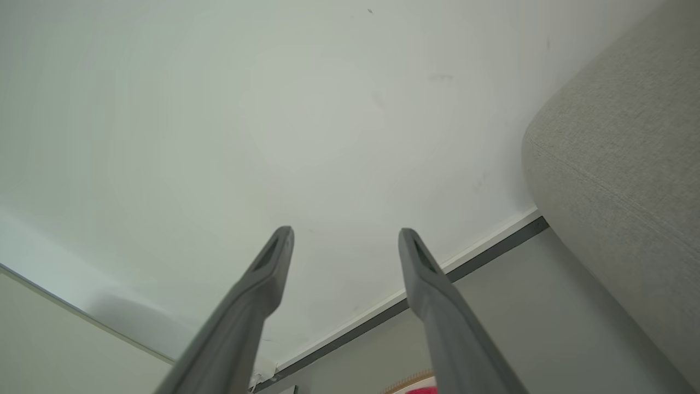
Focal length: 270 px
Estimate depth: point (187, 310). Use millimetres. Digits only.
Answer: 868
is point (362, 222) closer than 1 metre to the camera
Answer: Yes.
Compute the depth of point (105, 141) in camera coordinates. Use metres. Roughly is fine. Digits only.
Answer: 0.57
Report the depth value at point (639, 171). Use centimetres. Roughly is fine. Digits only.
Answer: 22
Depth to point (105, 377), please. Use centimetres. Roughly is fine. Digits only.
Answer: 65
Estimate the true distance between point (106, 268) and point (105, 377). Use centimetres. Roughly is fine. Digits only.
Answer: 31
